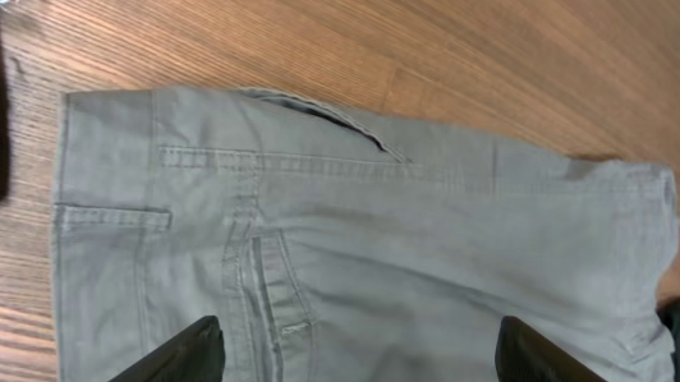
> what's the real distance the point at (522, 59) to the point at (519, 51)
In centimeters, please. Use a full sentence.
The distance of the point at (522, 59) from the point at (519, 51) is about 0.7 centimetres.
> What depth would a depth sensor at the camera report for the point at (154, 38)? In centimeters, please. Use a full sentence.
The camera is separated from the point at (154, 38) by 24.5 centimetres.
> the depth at the point at (588, 266)? In centimeters, please. Use a full sentence.
The camera sees the point at (588, 266) at a depth of 37.7 centimetres.
> Between the point at (522, 59) and the point at (223, 93), which is at greater depth? Use a full sentence.
When the point at (522, 59) and the point at (223, 93) are compared by camera distance, the farther is the point at (522, 59).
